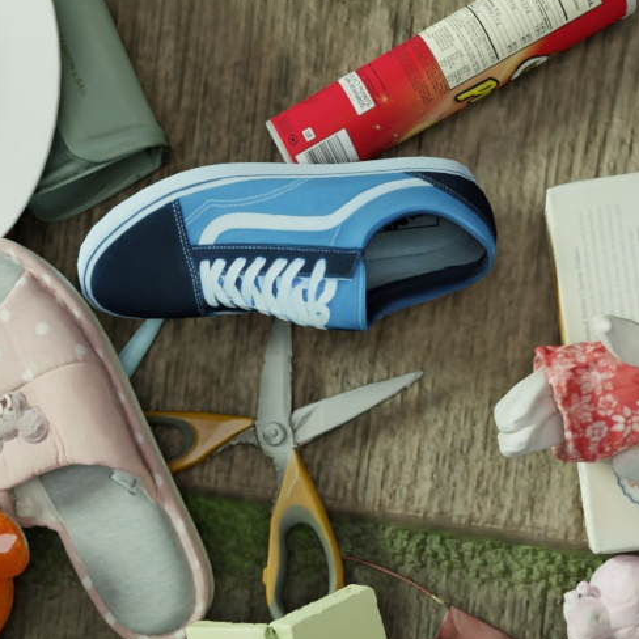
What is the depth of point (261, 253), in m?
0.633
